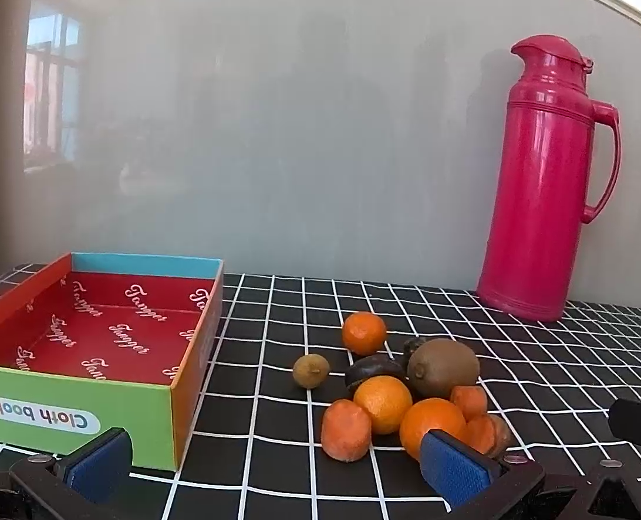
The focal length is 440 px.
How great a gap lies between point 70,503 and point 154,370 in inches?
10.59

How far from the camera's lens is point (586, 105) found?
0.48 metres

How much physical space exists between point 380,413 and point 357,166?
40.5 cm

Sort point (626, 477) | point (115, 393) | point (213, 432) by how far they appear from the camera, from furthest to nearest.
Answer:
point (213, 432)
point (115, 393)
point (626, 477)

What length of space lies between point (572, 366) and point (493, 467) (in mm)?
404

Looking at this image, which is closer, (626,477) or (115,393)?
(626,477)

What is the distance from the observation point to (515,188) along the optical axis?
1.763 ft

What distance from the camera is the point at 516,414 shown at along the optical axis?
0.32 meters

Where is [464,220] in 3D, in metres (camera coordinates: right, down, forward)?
(0.213, -0.063, 0.629)

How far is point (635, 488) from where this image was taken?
6.8 centimetres

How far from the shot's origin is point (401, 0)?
544mm

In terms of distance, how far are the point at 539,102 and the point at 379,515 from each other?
51.1cm

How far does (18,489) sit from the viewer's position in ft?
0.22

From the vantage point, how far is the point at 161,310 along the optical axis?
0.43 meters

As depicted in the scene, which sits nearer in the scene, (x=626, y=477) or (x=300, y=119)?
(x=626, y=477)

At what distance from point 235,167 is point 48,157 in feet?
0.95

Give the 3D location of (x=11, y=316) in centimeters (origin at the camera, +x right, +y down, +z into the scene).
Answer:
(-25.2, 3.8, 29.3)

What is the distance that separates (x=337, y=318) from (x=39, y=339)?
0.30m

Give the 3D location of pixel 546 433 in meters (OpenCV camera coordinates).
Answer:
(0.183, 0.128, 0.294)

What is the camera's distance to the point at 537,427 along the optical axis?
0.30 m

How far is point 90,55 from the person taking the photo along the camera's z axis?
0.53 meters

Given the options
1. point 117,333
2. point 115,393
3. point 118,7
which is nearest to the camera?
point 115,393
